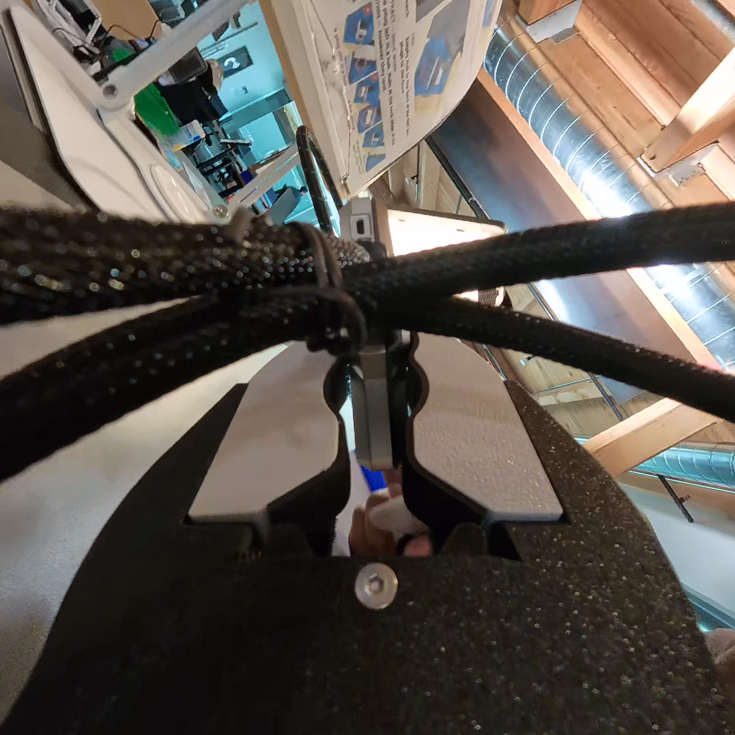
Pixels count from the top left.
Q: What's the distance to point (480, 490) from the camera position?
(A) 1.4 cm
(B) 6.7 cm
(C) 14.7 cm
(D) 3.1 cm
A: B
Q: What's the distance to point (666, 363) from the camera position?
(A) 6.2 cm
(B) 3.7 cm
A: A
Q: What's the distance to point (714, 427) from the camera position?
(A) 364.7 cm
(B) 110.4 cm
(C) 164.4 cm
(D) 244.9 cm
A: D
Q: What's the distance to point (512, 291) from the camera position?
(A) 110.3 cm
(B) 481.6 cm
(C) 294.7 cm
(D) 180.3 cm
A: B
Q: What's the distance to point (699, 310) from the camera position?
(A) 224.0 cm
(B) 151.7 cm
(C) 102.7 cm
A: B
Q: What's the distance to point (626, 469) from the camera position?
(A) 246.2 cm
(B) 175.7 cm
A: B
